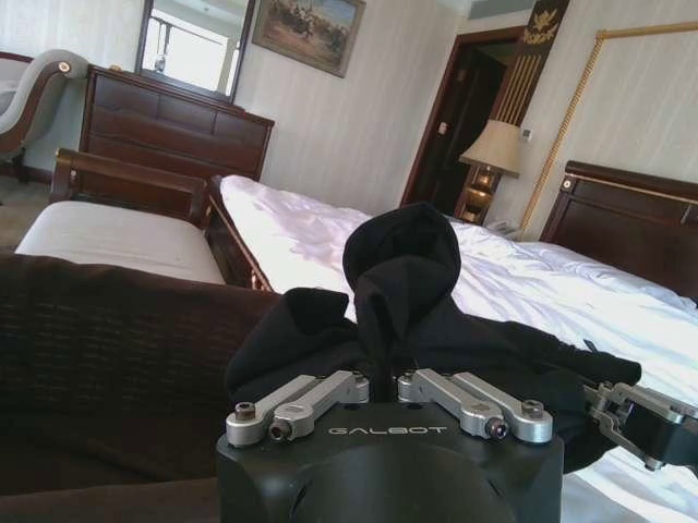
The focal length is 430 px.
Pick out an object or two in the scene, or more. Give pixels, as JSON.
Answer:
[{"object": "T-shirt", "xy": [405, 295]}]

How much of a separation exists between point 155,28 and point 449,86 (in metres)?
2.471

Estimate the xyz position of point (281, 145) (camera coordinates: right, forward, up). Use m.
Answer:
(-0.593, 3.681, 1.043)

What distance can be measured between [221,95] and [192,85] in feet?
0.712

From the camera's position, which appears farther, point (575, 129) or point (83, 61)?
point (575, 129)

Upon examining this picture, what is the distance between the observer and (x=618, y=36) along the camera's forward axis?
2.591 m

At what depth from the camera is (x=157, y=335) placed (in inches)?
20.71

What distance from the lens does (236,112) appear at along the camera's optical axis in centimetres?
297.1

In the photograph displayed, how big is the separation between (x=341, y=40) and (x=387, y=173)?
123.9 cm

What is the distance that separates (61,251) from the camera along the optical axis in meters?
1.031

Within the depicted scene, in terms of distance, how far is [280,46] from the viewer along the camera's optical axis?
337.2cm

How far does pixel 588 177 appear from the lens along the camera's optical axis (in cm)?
258.0

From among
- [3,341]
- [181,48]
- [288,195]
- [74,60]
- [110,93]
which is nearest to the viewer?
[3,341]

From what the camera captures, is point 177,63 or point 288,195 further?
point 177,63

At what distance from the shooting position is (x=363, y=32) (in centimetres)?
360.2

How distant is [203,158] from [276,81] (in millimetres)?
983

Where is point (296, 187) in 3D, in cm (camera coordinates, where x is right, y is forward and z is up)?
(-49.6, 387.6, 71.4)

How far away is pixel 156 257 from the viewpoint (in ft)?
3.809
